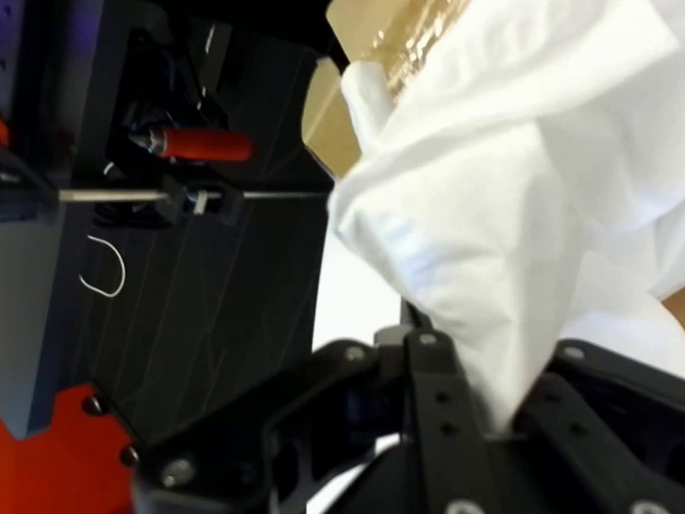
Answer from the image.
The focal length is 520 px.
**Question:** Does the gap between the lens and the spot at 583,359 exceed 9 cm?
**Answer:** Yes

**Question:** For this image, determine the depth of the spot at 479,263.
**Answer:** It's 12.2 cm away.

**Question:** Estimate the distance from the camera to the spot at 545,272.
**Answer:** I'd say 12.2 cm.

